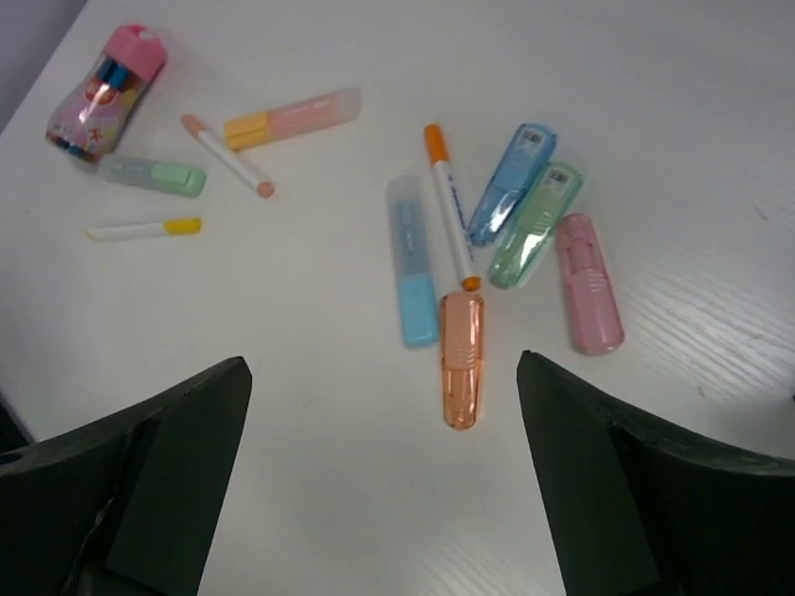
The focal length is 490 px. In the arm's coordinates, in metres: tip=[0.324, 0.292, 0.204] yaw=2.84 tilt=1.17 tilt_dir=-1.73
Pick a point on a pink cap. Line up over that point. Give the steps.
Pink cap: pixel (598, 329)
Where the gripper would land: (485, 402)
Error right in the image ≈ 0.070 m
Error up in the image ≈ 0.037 m
Image right, in the arm's axes = (cos(yaw), sin(yaw)) = (cos(2.84), sin(2.84)) = (-0.955, 0.297)
Image up, in the arm's axes = (-sin(yaw), cos(yaw)) = (-0.297, -0.955)
Move = error right · image right + error up · image up = 0.070 · (-0.955, 0.297) + 0.037 · (-0.297, -0.955) = (-0.078, -0.015) m
Target = tip + move = (0.324, 0.292) + (-0.078, -0.015) = (0.246, 0.277) m
Distance to move = √((-0.078)² + (-0.015)²) = 0.079 m
Lined up to begin with (within 0.02 m)? 0.079 ≥ 0.02, so no
